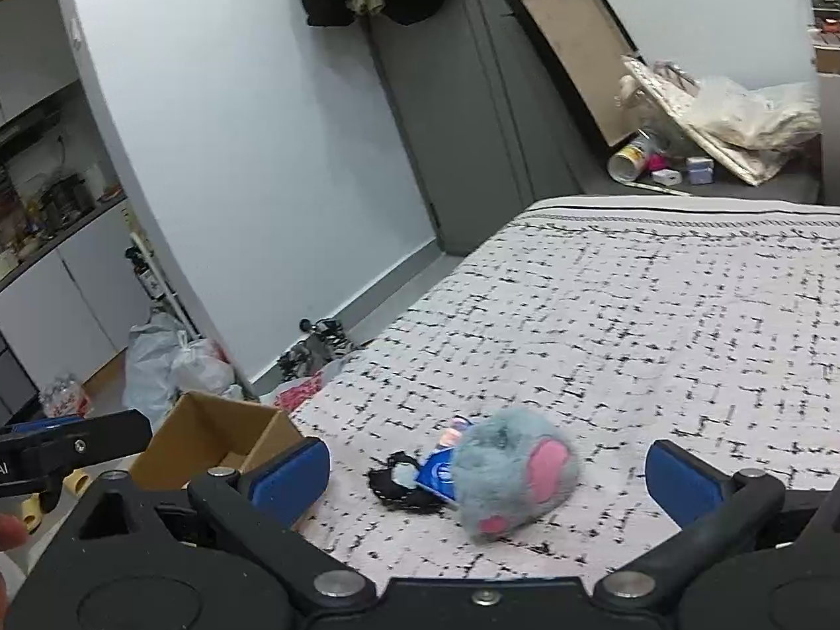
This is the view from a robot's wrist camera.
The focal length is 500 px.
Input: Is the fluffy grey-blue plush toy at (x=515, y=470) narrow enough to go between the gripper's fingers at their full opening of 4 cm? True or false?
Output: False.
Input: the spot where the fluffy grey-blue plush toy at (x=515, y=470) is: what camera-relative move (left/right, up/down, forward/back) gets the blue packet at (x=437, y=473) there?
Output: 6.0 cm to the right, 2.6 cm up, 7.4 cm back.
